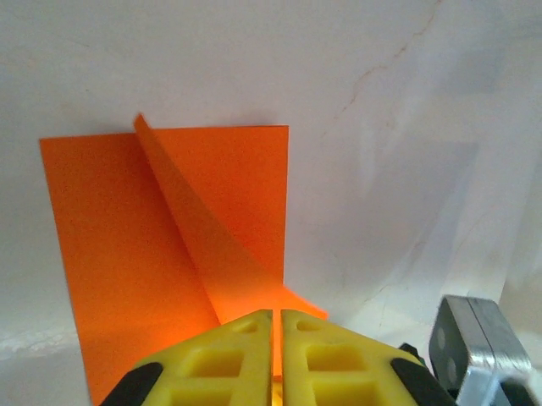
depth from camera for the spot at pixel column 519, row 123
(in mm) 451
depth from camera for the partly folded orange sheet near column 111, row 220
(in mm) 116
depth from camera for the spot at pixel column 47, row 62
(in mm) 97
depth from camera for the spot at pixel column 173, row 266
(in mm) 135
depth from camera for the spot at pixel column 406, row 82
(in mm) 232
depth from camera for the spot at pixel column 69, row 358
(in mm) 117
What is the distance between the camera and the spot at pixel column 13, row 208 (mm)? 98
